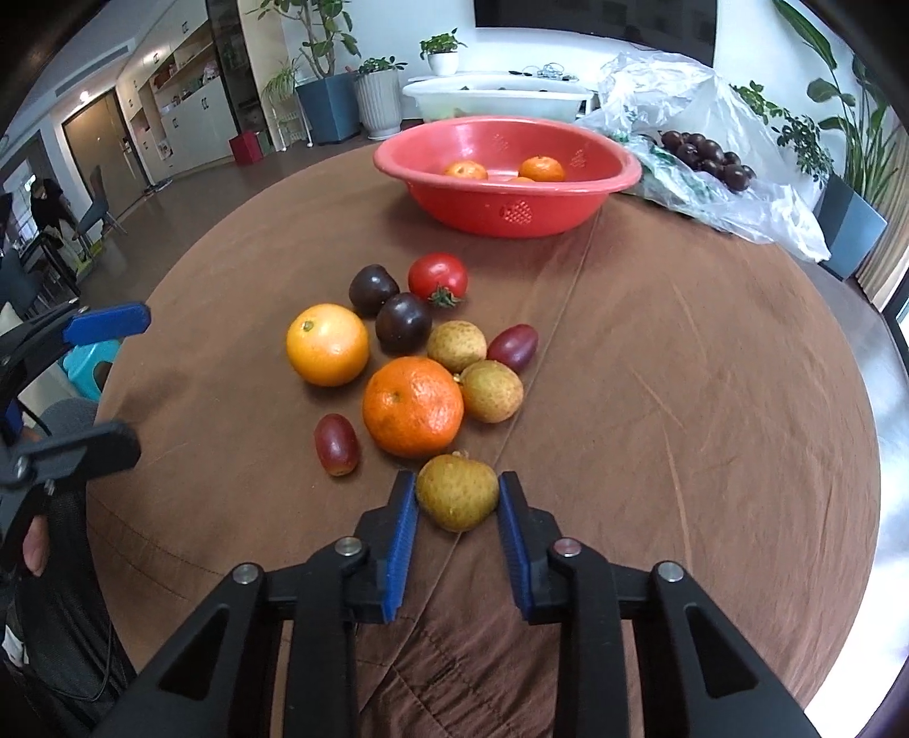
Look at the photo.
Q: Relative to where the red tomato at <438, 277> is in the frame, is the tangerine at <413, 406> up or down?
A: down
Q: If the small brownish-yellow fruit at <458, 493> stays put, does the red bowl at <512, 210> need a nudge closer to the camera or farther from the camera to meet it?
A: closer
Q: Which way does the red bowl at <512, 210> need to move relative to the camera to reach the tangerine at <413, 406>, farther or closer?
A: closer
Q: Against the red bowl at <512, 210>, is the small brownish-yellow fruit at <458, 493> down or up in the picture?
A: down
